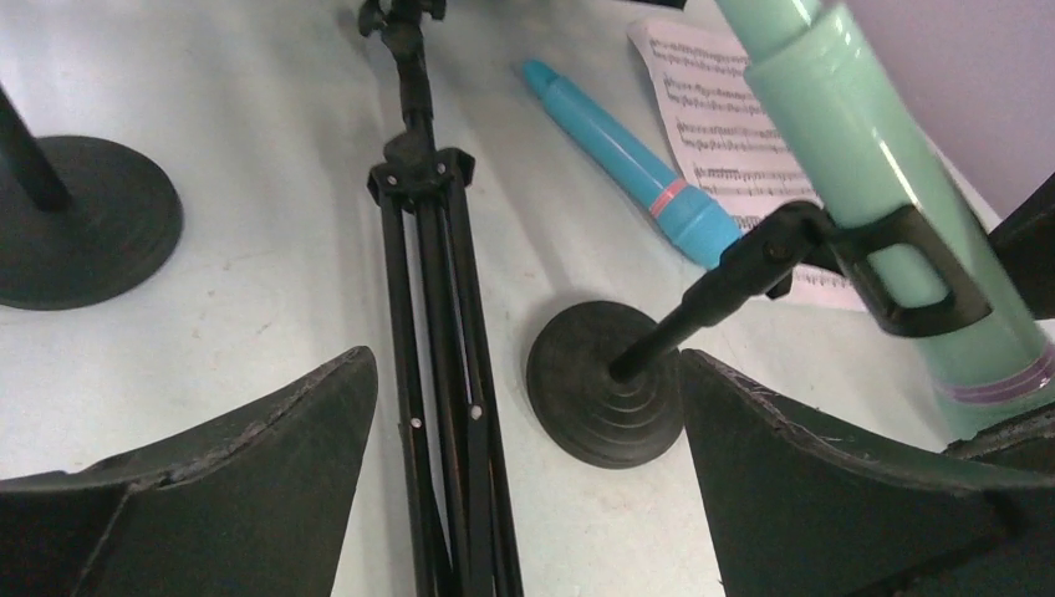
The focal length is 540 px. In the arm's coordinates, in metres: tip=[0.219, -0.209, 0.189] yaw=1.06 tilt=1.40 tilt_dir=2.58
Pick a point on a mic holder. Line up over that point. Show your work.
Mic holder: at (423, 177)
Where the gripper would land: (451, 466)
Gap right in the image ~ -0.031 m
Gap up in the image ~ 0.166 m
Image right, in the arm's axes = (cos(yaw), sin(yaw)) = (cos(1.06), sin(1.06)) = (0.489, 0.872)
Image up, in the arm's axes = (-sin(yaw), cos(yaw)) = (-0.872, 0.489)
Move = gap right * image right + gap up * image up = -0.031 * (0.489, 0.872) + 0.166 * (-0.872, 0.489) = (-0.160, 0.054) m
Goal = tip + move = (0.219, -0.209) + (-0.160, 0.054) = (0.059, -0.155) m
Length of the move = sqrt((-0.160)**2 + 0.054**2) = 0.169 m
Lined up before moving (within 0.02 m)? 0.169 >= 0.02, so no
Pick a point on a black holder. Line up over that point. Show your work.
Black holder: at (90, 199)
Where the gripper would land: (451, 466)
Gap right in the image ~ -0.212 m
Gap up in the image ~ 0.138 m
Image right, in the arm's axes = (cos(yaw), sin(yaw)) = (cos(1.06), sin(1.06)) = (0.489, 0.872)
Image up, in the arm's axes = (-sin(yaw), cos(yaw)) = (-0.872, 0.489)
Move = gap right * image right + gap up * image up = -0.212 * (0.489, 0.872) + 0.138 * (-0.872, 0.489) = (-0.224, -0.117) m
Goal = tip + move = (0.219, -0.209) + (-0.224, -0.117) = (-0.005, -0.326) m
Length of the move = sqrt((-0.224)**2 + (-0.117)**2) = 0.253 m
Lined up before moving (within 0.02 m)? 0.253 >= 0.02, so no
